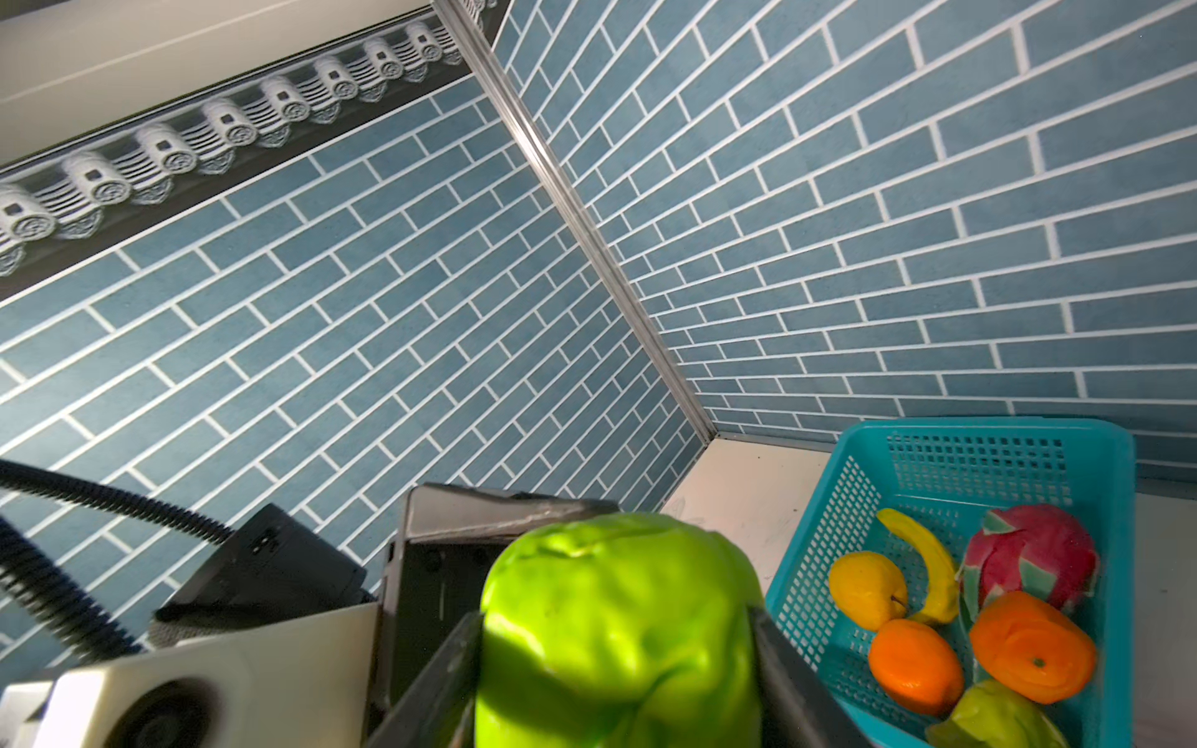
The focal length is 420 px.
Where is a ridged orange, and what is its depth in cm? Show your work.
Location: (1033, 647)
Edge pixels: (1008, 687), (1060, 611)
Span in pixels = √((1060 − 1008)² + (687 − 611)²) = 92 px
True span ≈ 7.2 cm
Depth = focal length × true span / span in pixels = 420 × 7.2 / 92 = 32.9 cm
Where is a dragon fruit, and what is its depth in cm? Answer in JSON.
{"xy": [1030, 558], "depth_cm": 38.4}
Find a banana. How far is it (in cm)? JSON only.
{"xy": [931, 569], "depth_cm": 47.2}
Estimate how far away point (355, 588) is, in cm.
19.3
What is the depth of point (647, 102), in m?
0.60
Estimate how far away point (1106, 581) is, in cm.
33.7
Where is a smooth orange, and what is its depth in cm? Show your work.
Location: (914, 668)
Edge pixels: (889, 696), (942, 639)
Span in pixels = √((942 − 889)² + (696 − 639)²) = 78 px
True span ≈ 7.4 cm
Depth = focal length × true span / span in pixels = 420 × 7.4 / 78 = 39.8 cm
